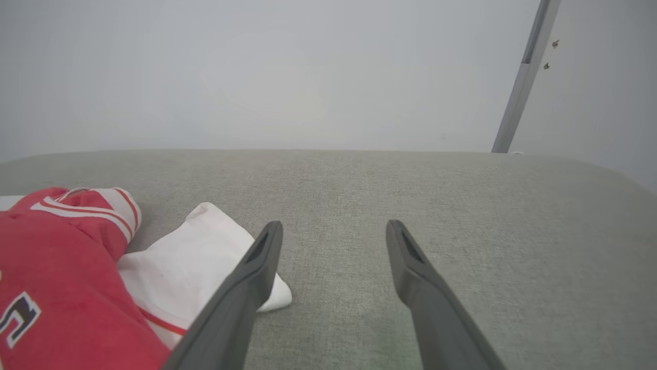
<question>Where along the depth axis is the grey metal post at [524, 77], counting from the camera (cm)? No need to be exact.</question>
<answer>47 cm</answer>
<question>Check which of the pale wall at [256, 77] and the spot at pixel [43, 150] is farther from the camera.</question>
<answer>the spot at pixel [43, 150]</answer>
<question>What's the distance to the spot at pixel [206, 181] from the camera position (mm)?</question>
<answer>303 mm</answer>
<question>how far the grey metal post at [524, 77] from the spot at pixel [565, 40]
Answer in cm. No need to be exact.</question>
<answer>9 cm</answer>
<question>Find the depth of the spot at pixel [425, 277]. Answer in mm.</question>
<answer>77 mm</answer>
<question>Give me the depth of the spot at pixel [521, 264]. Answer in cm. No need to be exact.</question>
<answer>19 cm</answer>
